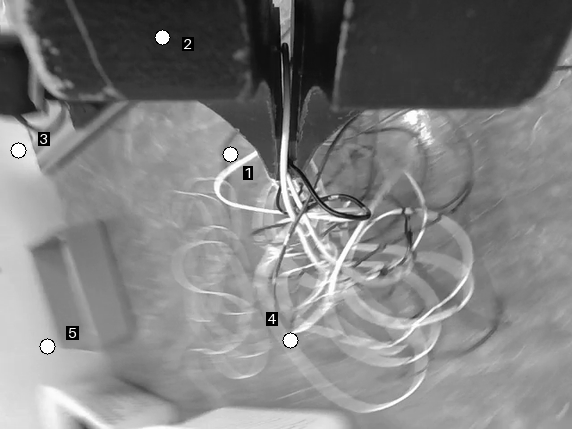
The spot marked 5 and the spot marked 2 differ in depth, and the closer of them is the spot marked 2.
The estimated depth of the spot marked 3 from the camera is 0.660 meters.
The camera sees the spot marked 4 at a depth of 0.358 meters.
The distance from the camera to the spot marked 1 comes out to 0.360 meters.
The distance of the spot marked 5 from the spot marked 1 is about 0.552 meters.
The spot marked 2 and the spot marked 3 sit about 0.806 meters from each other.
